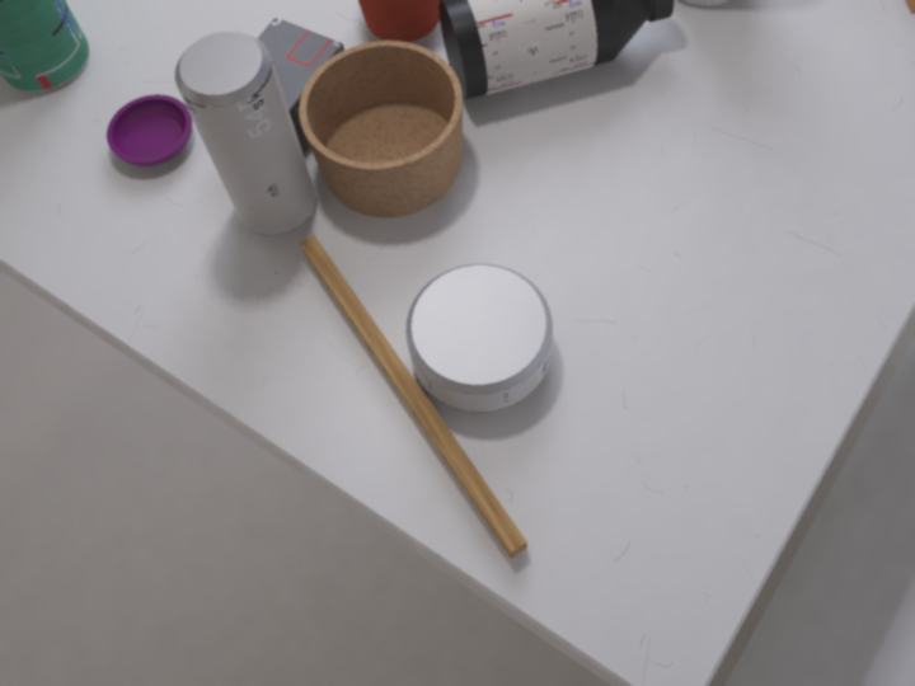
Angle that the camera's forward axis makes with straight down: 27 deg
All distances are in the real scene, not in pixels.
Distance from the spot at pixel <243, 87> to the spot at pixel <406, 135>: 6.2 inches
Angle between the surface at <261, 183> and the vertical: 0 deg
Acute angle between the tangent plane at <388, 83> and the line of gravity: 4 deg
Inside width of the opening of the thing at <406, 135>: 3.7 inches
